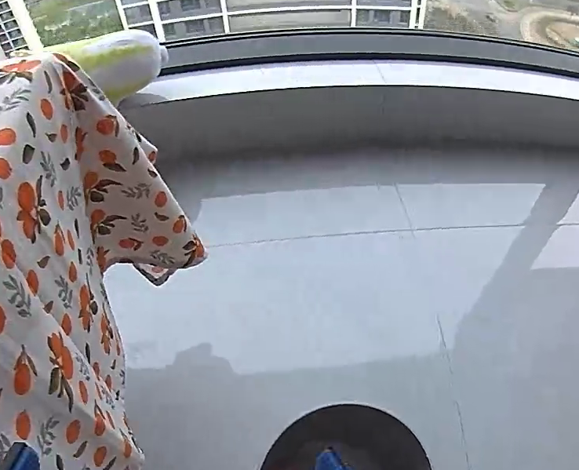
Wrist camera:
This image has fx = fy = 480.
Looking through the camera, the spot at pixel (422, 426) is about 81.0 centimeters away.
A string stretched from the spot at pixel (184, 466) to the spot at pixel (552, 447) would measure 71.7 centimeters.
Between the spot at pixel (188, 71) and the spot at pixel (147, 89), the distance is 11.8 centimeters.
